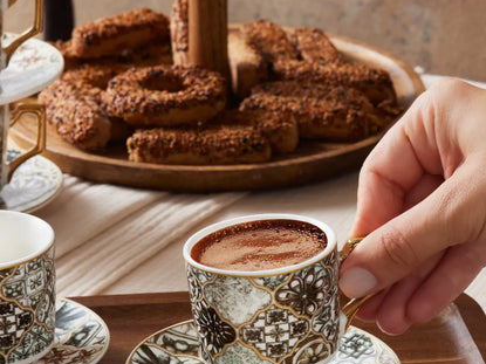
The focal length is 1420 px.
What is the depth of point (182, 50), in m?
0.98
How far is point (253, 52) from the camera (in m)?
0.97
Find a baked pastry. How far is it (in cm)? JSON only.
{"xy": [199, 145], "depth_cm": 86.1}
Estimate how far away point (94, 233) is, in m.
0.81
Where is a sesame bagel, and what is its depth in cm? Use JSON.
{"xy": [166, 95], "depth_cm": 88.0}
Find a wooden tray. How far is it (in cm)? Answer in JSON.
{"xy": [235, 173], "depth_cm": 85.3}
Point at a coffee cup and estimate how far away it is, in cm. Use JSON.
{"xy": [265, 299], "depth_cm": 58.9}
